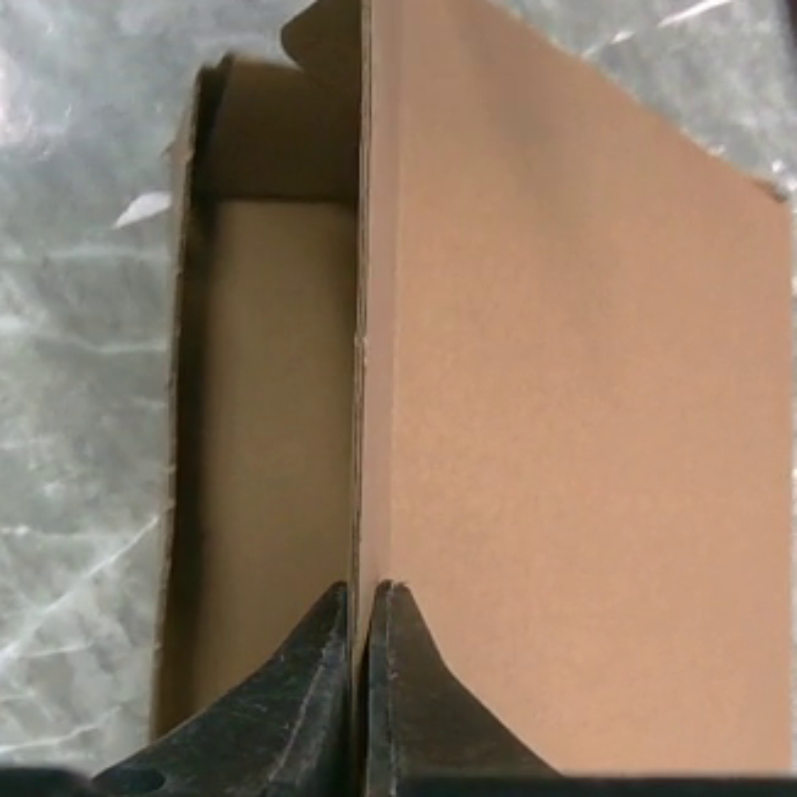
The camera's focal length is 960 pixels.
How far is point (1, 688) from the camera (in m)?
0.266
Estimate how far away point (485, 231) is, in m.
0.196
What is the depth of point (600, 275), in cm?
22.7
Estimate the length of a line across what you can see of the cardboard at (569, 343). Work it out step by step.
Real size ~ 18.6 cm
Opposite edges: (180, 326), (791, 353)
Apparent size = sqrt((791 - 180)**2 + (353 - 326)**2) = 612 px
